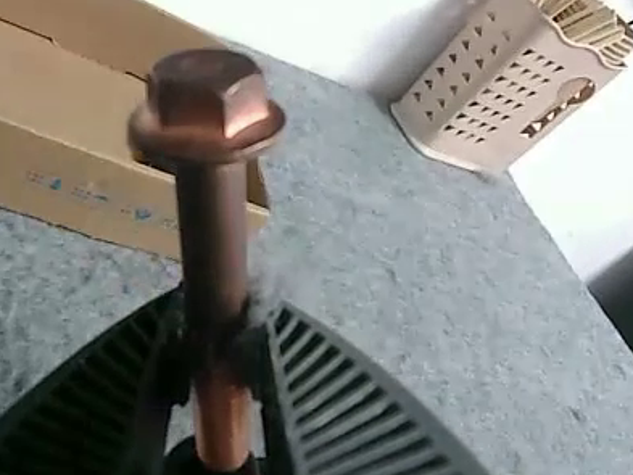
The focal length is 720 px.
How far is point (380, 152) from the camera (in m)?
0.63
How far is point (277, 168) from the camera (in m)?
0.51
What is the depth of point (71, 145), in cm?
31.4
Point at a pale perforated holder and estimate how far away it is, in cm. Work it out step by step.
Pixel: (508, 81)
Edges: (443, 160), (558, 30)
Span in the image = sqrt((558 - 443)**2 + (160 - 30)**2) = 174 px
True span ~ 15.5 cm
Depth = focal length * true span / span in the image = 720 * 15.5 / 174 = 64.1 cm
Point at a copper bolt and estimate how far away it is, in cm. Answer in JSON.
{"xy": [206, 118], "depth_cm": 10.0}
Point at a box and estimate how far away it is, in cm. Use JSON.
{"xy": [60, 49], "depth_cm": 44.7}
